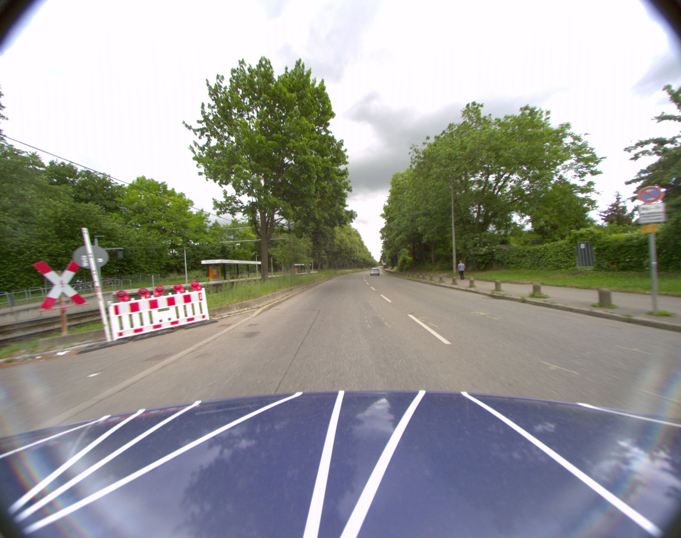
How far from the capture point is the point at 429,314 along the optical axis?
325 inches

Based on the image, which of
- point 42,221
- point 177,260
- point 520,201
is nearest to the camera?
point 42,221

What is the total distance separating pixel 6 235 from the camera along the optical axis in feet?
53.1

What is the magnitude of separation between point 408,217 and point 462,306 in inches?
1135

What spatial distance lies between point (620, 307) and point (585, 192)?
645 inches

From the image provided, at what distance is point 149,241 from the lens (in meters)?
26.3

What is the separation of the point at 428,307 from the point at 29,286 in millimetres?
27281

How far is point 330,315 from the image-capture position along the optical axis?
8613 millimetres

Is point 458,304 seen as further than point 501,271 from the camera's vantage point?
No

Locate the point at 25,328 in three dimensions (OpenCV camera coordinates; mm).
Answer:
(-14970, 2667, 11298)

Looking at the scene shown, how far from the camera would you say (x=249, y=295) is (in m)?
9.90

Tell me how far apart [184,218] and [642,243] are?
48097 millimetres

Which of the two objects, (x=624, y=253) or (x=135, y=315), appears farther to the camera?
(x=624, y=253)

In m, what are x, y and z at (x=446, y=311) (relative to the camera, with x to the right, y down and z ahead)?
(3.87, 1.46, 8.81)

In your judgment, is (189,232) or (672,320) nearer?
(672,320)

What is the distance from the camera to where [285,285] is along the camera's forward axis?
1423 cm

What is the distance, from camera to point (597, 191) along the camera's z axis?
20.2 meters

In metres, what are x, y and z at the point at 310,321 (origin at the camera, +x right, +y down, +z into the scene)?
(-0.98, 1.58, 7.52)

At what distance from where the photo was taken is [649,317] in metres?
6.41

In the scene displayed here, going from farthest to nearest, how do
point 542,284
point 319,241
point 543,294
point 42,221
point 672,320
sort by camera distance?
1. point 319,241
2. point 42,221
3. point 542,284
4. point 543,294
5. point 672,320

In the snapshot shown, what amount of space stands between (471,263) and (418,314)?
22.4m

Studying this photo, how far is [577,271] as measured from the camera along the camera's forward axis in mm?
16439

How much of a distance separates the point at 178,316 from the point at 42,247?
19344 millimetres
